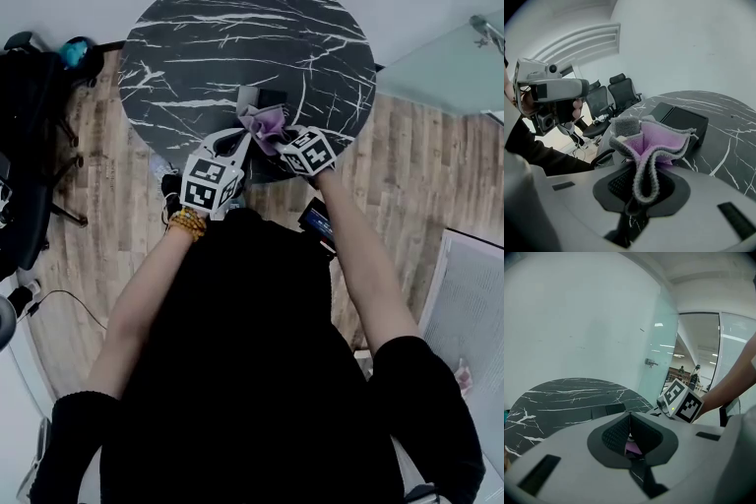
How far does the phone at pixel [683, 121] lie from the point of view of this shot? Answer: The scene depth at the phone at pixel [683, 121] is 0.104 m.
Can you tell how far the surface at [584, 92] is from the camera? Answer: Judging by eye, the surface at [584, 92] is 0.087 m from the camera.
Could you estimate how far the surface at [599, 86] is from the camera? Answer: From the lens, the surface at [599, 86] is about 1.284 m away.
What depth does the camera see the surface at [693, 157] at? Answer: Measured from the camera, the surface at [693, 157] is 0.125 m away.
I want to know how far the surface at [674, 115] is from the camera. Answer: From the viewpoint of this photo, the surface at [674, 115] is 0.120 m away.
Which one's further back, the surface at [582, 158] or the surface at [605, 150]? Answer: In terms of distance to the camera, between the surface at [582, 158] and the surface at [605, 150] the larger belongs to the surface at [582, 158].
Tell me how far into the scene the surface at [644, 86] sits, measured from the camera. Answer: The surface at [644, 86] has a depth from the camera of 1.119 m.
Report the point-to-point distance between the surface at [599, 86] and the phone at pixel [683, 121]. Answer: In the real scene, the surface at [599, 86] and the phone at pixel [683, 121] are separated by 1.542 m, point to point.
